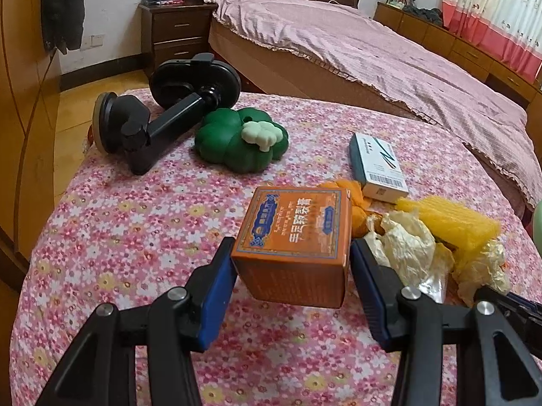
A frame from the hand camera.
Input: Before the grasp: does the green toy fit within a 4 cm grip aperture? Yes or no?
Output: No.
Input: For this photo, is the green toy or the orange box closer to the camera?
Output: The orange box.
